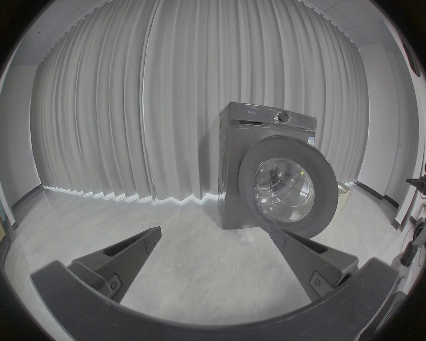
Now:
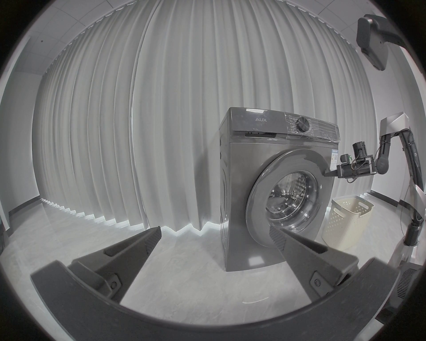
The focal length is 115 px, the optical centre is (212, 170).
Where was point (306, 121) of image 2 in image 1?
[285, 114]
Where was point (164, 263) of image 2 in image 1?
[172, 225]
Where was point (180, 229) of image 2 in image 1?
[184, 199]
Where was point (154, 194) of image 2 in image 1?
[162, 169]
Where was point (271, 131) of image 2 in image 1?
[258, 120]
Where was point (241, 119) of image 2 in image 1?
[237, 111]
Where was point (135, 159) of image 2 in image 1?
[146, 139]
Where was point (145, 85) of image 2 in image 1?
[154, 73]
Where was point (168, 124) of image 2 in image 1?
[176, 109]
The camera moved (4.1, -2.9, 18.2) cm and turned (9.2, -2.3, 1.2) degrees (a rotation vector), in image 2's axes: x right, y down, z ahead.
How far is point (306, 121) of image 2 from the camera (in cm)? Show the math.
Same point in image 1: (285, 114)
Lens distortion: too large to triangulate
Estimated depth ≈ 35.6 cm
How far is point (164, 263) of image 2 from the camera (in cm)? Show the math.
Same point in image 1: (172, 225)
Lens distortion: too large to triangulate
Estimated depth ≈ 59.6 cm
